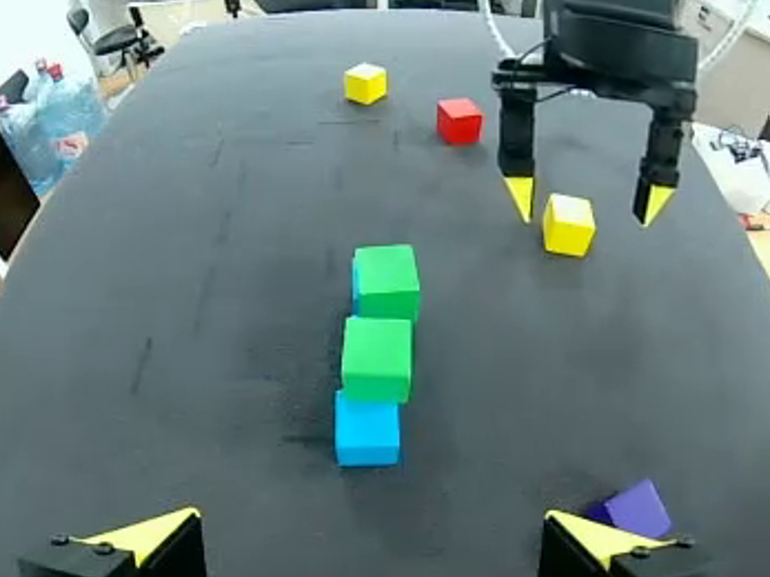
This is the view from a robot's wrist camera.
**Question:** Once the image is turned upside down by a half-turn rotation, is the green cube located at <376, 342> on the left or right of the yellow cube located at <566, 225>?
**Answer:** right

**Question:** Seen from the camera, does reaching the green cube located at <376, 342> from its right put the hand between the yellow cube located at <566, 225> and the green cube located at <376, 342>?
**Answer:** yes

